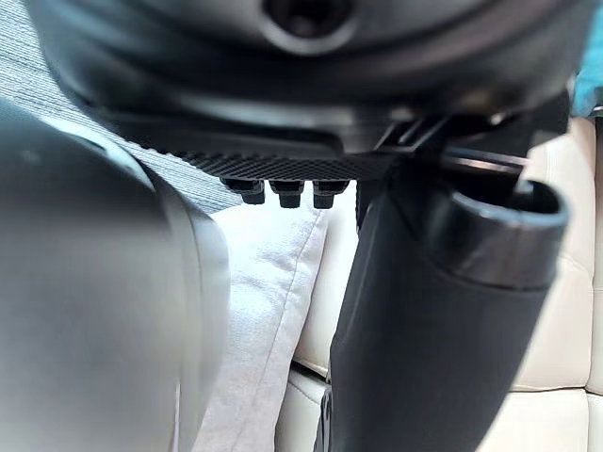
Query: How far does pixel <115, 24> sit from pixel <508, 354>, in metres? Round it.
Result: Around 0.09 m, point to point.
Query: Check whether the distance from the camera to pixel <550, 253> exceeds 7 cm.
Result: No.
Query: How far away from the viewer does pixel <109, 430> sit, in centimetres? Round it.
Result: That's 6 cm.
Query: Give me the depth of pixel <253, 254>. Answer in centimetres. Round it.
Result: The depth is 30 cm.
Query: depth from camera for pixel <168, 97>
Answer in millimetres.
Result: Maybe 48 mm.
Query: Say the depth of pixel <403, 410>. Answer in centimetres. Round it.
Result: About 6 cm.
